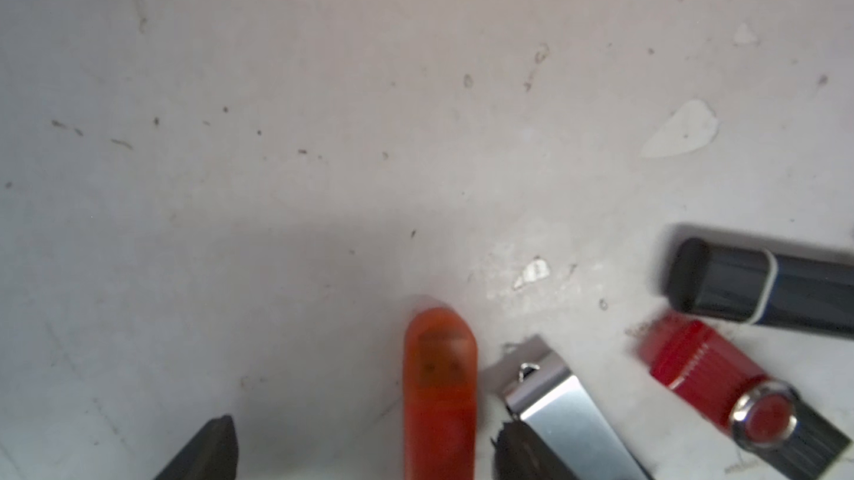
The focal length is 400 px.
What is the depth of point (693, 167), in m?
0.095
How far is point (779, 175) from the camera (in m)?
0.096
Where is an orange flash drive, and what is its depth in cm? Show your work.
Position in the image: (441, 433)
Opposite edges: (403, 436), (476, 436)
Size in the image = 476 - 403 = 73 px
Actual size ≈ 1.7 cm
Distance from the camera = focal length × actual size / size in the image = 400 × 1.7 / 73 = 9.3 cm
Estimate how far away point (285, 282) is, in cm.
9.5
